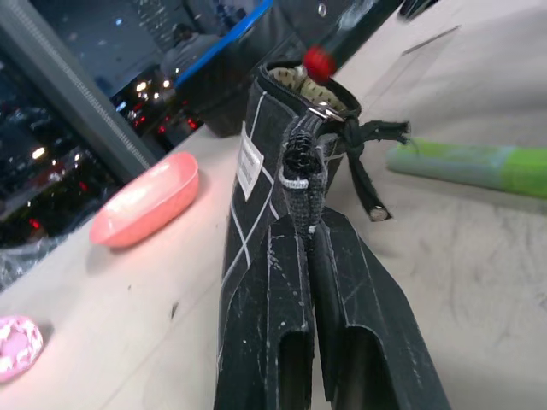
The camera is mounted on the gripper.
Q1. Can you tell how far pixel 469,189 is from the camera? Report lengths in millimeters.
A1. 204mm

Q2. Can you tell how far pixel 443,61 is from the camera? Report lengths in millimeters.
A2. 357mm

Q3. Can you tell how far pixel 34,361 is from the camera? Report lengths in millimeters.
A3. 283mm

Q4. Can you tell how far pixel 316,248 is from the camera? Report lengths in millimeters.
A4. 75mm

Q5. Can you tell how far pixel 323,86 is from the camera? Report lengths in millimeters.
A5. 193mm

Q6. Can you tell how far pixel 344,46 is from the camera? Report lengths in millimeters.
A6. 173mm

